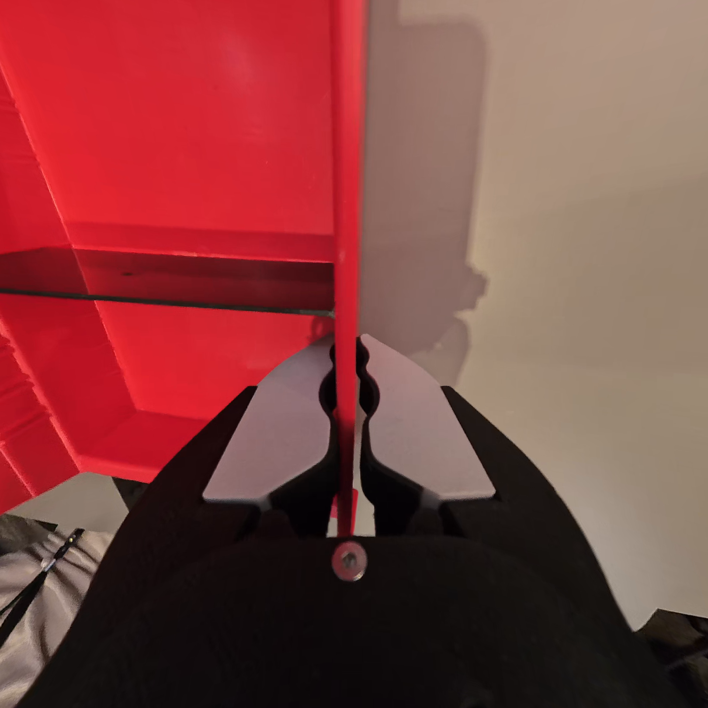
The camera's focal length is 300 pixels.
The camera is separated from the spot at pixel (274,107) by 0.13 metres.
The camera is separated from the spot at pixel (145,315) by 0.20 metres.
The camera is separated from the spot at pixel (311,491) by 0.07 metres.
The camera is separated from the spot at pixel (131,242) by 0.17 metres.
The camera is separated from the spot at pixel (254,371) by 0.20 metres.
